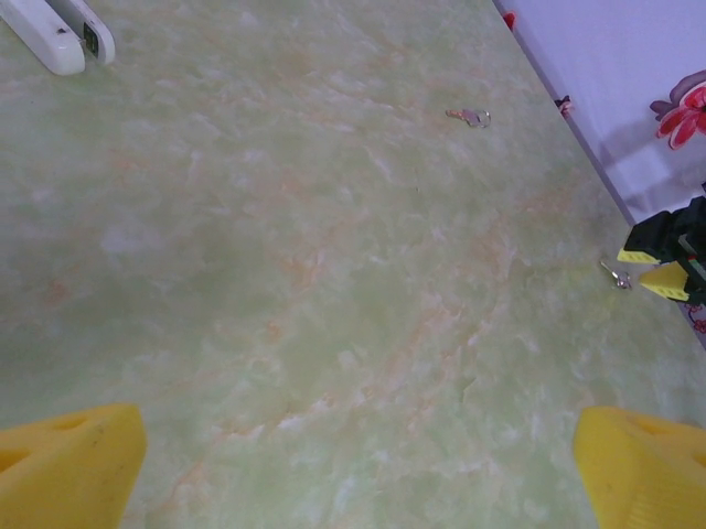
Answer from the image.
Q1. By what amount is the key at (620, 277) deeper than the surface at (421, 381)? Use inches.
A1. Estimated 8.3 inches.

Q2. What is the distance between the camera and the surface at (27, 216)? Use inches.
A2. Maybe 9.3 inches.

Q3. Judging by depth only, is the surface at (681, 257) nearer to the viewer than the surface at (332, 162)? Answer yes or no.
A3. No.

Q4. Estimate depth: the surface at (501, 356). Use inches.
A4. The surface at (501, 356) sits about 14.9 inches away.

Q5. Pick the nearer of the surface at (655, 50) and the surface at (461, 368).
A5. I'd say the surface at (461, 368).

